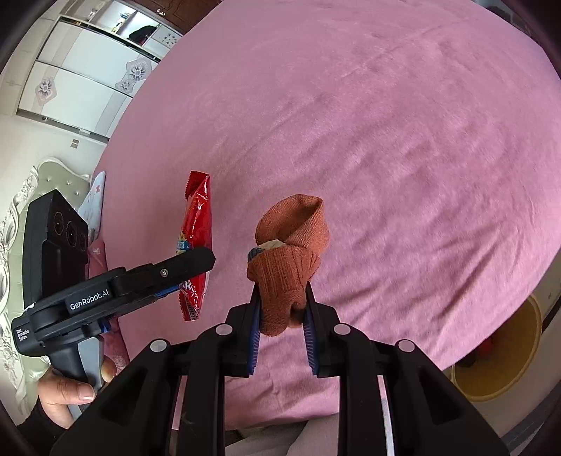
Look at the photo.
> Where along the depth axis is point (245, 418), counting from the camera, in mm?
251
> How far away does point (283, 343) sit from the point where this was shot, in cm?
24.5
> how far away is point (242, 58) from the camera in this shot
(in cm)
39.2
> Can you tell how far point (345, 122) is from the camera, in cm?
24.4
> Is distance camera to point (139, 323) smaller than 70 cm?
Yes.
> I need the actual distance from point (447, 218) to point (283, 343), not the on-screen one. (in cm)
23.6
